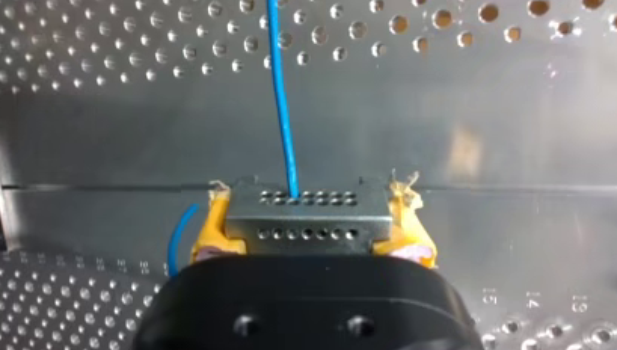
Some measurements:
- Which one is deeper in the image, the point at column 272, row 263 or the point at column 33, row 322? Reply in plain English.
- Measured from the camera, the farther of the point at column 33, row 322 and the point at column 272, row 263 is the point at column 33, row 322.
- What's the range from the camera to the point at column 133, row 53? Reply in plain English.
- The point at column 133, row 53 has a depth from the camera of 27.7 centimeters.
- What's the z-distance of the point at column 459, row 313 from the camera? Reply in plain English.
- The distance from the camera to the point at column 459, row 313 is 7.9 centimeters.
